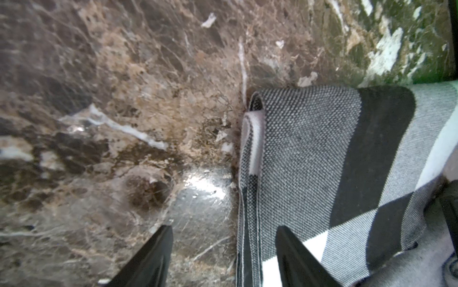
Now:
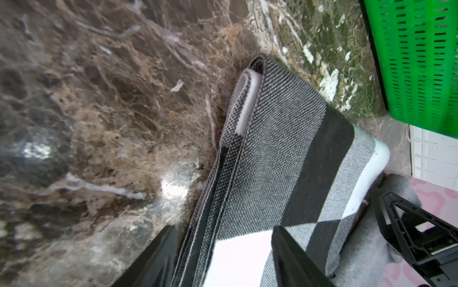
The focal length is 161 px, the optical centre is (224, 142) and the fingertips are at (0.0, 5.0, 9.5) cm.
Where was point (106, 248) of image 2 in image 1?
[125, 197]
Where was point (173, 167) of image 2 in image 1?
[198, 119]
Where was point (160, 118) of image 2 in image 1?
[188, 58]
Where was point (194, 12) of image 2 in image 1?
out of view
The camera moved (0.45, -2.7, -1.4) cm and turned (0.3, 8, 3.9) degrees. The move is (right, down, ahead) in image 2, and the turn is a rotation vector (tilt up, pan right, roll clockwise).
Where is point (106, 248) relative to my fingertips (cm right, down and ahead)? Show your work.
Match in image 1: (125, 197)
Lens distortion: small
With the camera's turn undone = (125, 197) rotated by (-0.3, -8, -3.9) degrees = (95, 212)
Disparity in y = 212 - 248 = -36 px
Pixels from centre = 212 - 142 = 70 px
Depth = (focal length * move down - pixels from centre * move ahead) / disparity = (161 * (-2.7) - 70 * (-1.4)) / (-36) = (-434.7 - (-98)) / (-36) = -336.7 / (-36) = 9.4 cm
Right of the camera: about -6.9 cm
Down from the camera: about 5.8 cm
Offset = (right, down, depth) - fingertips = (-6.9, 5.8, 9.4) - (0.0, 5.0, 9.5) = (-6.9, 0.8, -0.1) cm
Between the fingers? no
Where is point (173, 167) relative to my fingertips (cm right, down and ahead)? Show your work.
Match in image 1: (198, 119)
Lens distortion: small
With the camera's turn undone = (198, 119) rotated by (-0.3, -8, -3.9) degrees = (173, 122)
Disparity in y = 122 - 167 = -45 px
Pixels from centre = 122 - 142 = -20 px
Depth = (focal length * move down - pixels from centre * move ahead) / disparity = (161 * (-2.7) - (-20) * (-1.4)) / (-45) = (-434.7 - 28) / (-45) = -462.7 / (-45) = 10.3 cm
Right of the camera = (x - centre x) * depth / focal length = (173 - 224) * 10.3 / 161 = -3.3 cm
Down from the camera = (y - centre y) * depth / focal length = (167 - 142) * 10.3 / 161 = 1.6 cm
Offset = (right, down, depth) - fingertips = (-3.3, 1.6, 10.3) - (0.0, 5.0, 9.5) = (-3.3, -3.4, 0.8) cm
Between the fingers? no
